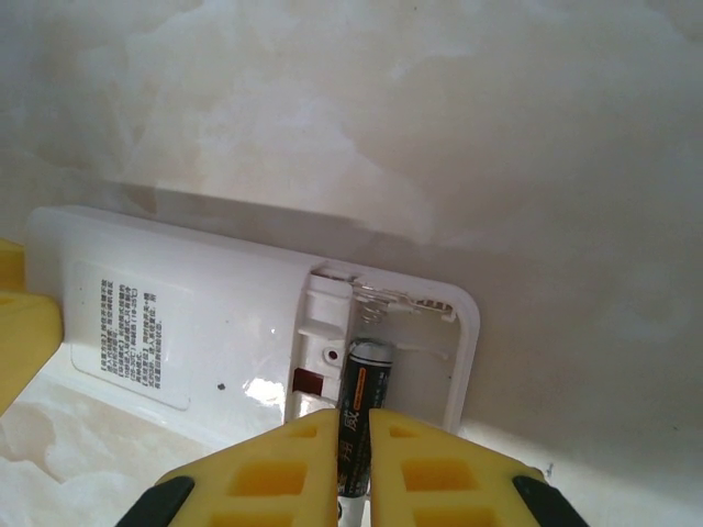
**Question:** The gripper is over the small metal spring seen at (371,302) and must go to the remote seen at (198,307). Which way across the image should it move, left or right?
**Answer:** left

**Question:** Which way should I push the remote seen at (198,307) to get it farther from the small metal spring seen at (371,302): right or left, from the camera's view?
**Answer:** left

